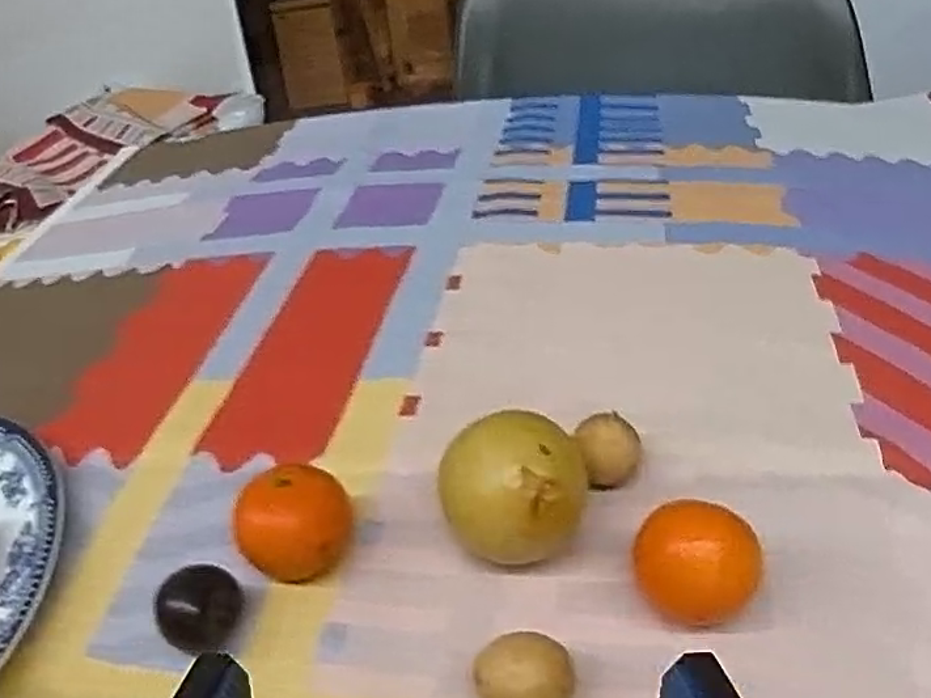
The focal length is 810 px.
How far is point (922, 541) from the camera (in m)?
0.25
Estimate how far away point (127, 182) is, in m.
0.61
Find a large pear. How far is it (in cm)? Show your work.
Position in the image: (512, 486)
Edge pixels: (488, 414), (539, 564)
Size in the image = sqrt((539 - 488)**2 + (564 - 414)**2) = 158 px
Real size ~ 4.9 cm
Depth = focal length * real size / size in the image = 810 * 4.9 / 158 = 25.1 cm
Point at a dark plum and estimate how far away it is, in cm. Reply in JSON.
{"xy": [198, 604], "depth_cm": 24.3}
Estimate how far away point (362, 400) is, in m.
0.34
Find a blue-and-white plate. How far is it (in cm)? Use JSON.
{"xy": [32, 466], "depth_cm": 32.1}
